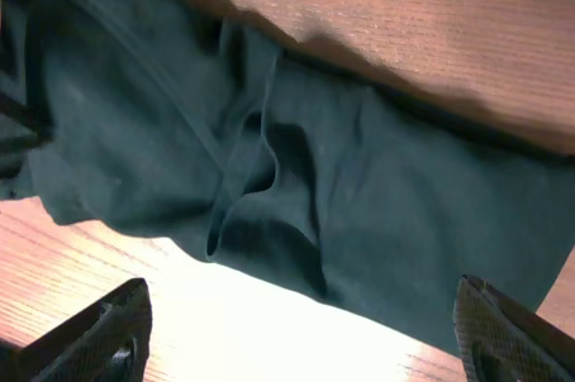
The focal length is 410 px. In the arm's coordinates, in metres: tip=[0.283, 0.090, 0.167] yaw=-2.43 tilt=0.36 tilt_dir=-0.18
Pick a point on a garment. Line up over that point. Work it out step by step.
Garment: at (229, 148)
Spot straight below the gripper: (362, 178)
Error right in the image: about -0.082 m
Error up in the image: about 0.017 m
Image right, in the arm's axes = (cos(yaw), sin(yaw)) = (cos(-2.43), sin(-2.43)) = (-0.757, -0.653)
Image up, in the arm's axes = (-sin(yaw), cos(yaw)) = (0.653, -0.757)
Move = error right * image right + error up * image up = -0.082 * (-0.757, -0.653) + 0.017 * (0.653, -0.757) = (0.073, 0.041) m
Target = tip + move = (0.283, 0.090) + (0.073, 0.041) = (0.356, 0.131) m
Length of the move = sqrt(0.073^2 + 0.041^2) = 0.084 m
Lined up already (within 0.02 m)? 0.084 >= 0.02, so no
